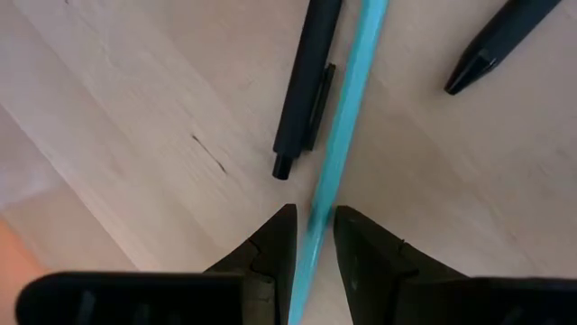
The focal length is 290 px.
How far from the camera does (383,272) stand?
0.06 m

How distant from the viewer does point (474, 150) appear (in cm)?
8.5

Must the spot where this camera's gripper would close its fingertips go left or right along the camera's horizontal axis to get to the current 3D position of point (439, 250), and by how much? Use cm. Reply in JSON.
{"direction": "right", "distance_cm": 3.8}

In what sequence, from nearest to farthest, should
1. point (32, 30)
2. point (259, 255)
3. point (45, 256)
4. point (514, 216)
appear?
point (259, 255) → point (514, 216) → point (32, 30) → point (45, 256)

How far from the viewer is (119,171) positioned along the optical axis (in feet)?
0.40

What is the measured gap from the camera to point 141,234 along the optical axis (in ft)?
0.41

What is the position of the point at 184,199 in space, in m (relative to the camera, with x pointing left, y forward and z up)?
(0.042, 0.116, -0.013)

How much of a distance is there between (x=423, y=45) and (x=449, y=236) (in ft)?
0.19

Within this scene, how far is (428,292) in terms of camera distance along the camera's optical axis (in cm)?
4.7

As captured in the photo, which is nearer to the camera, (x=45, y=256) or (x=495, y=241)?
(x=495, y=241)

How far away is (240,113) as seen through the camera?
0.10 meters

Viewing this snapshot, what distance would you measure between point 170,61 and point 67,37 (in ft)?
0.16

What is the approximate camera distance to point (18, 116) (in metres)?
0.13

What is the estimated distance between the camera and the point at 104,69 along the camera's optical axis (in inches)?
4.46

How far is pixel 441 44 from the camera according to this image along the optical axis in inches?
3.19

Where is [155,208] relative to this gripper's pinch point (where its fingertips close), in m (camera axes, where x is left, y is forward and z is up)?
(0.066, 0.011, 0.001)

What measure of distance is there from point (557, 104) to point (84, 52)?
0.16 m

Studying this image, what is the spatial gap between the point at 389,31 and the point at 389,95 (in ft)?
0.06

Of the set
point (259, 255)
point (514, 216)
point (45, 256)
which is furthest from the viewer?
point (45, 256)

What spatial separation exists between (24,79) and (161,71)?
0.07 metres

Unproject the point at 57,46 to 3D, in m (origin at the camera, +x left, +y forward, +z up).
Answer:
(0.095, 0.117, 0.048)

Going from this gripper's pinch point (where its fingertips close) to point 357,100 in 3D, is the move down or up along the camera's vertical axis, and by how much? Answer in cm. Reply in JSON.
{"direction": "up", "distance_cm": 3.9}

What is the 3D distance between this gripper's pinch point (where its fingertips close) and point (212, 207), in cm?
4.1

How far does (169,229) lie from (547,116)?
134 millimetres

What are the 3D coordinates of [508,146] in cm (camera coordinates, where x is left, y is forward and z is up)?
(-6.2, 8.2, 0.5)

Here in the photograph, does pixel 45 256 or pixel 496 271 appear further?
pixel 45 256

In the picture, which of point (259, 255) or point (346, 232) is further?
point (346, 232)
